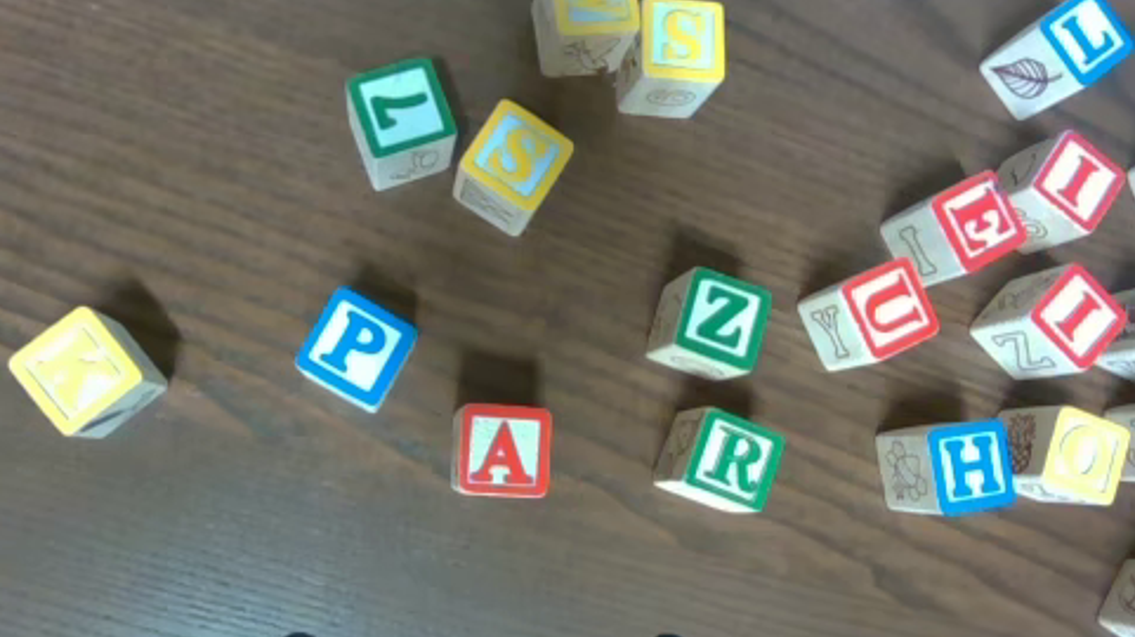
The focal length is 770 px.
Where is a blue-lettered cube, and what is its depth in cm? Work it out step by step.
Pixel: (352, 359)
Endpoints: (317, 326), (398, 374)
Apparent size = √((398 − 317)² + (374 − 326)²) = 94 px
Real size ≈ 3.0 cm
Depth = focal length × real size ÷ apparent size = 770 × 3.0 ÷ 94 = 24.6 cm
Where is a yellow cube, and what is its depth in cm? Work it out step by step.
Pixel: (520, 152)
Endpoints: (480, 213), (541, 121)
Apparent size = √((541 − 480)² + (213 − 121)²) = 110 px
Real size ≈ 3.7 cm
Depth = focal length × real size ÷ apparent size = 770 × 3.7 ÷ 110 = 25.9 cm
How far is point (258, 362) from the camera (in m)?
0.273
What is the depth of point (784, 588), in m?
0.289
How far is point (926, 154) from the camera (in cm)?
30.9
